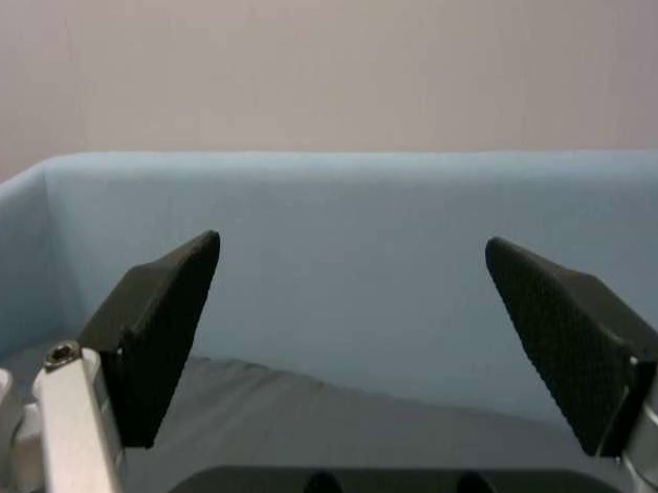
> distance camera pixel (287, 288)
76.0 centimetres.
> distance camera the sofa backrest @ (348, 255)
71.0 centimetres.
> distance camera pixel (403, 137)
72.6 centimetres.
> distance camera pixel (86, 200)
86.8 centimetres.
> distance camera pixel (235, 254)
77.7 centimetres.
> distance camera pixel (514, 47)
63.7 centimetres.
